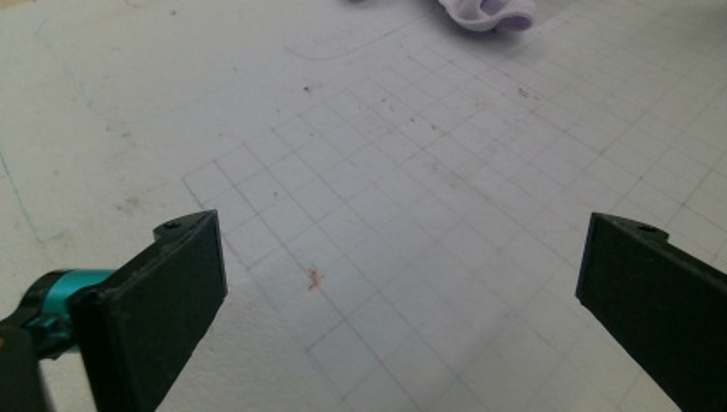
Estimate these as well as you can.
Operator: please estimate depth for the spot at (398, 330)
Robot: 6 in
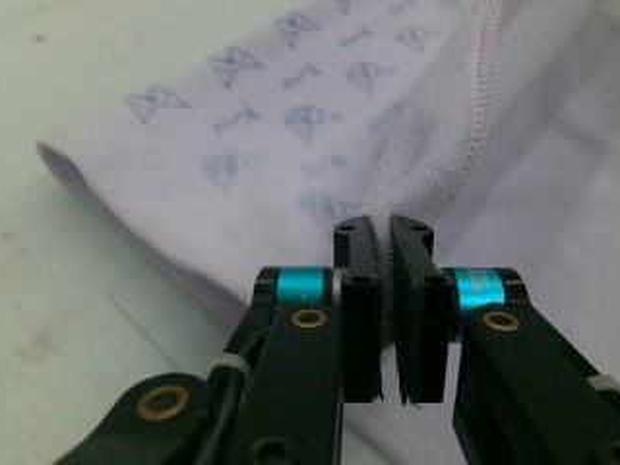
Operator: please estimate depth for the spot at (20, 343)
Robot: 6 in
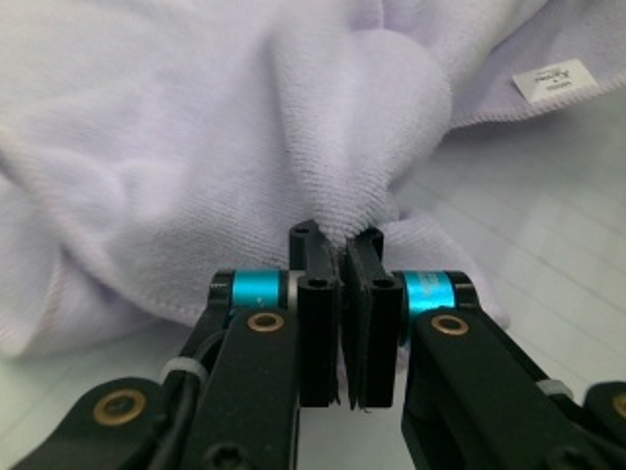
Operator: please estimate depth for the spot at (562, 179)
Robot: 8 in
